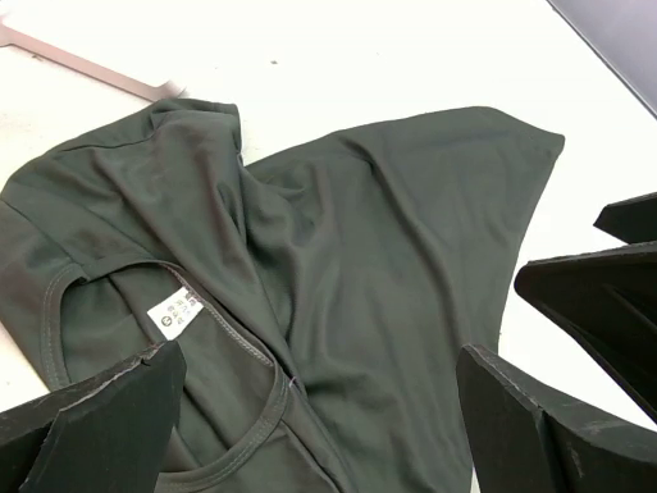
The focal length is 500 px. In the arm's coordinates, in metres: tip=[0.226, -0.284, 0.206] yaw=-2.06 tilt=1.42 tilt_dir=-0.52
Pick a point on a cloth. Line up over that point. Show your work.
Cloth: pixel (343, 260)
Spot straight below the gripper: (261, 472)
Offset right in the image ≈ 0.050 m
Offset up in the image ≈ 0.163 m
Image right, in the arm's axes = (cos(yaw), sin(yaw)) = (cos(-2.06), sin(-2.06)) = (-0.470, -0.883)
Image up, in the arm's axes = (-sin(yaw), cos(yaw)) = (0.883, -0.470)
Move = offset right * image right + offset up * image up = 0.050 * (-0.470, -0.883) + 0.163 * (0.883, -0.470) = (0.120, -0.121) m
Goal = tip + move = (0.226, -0.284) + (0.120, -0.121) = (0.346, -0.405) m
Length of the move = sqrt(0.120^2 + (-0.121)^2) = 0.170 m
Lined up before the move (within 0.02 m)? 0.170 >= 0.02, so no
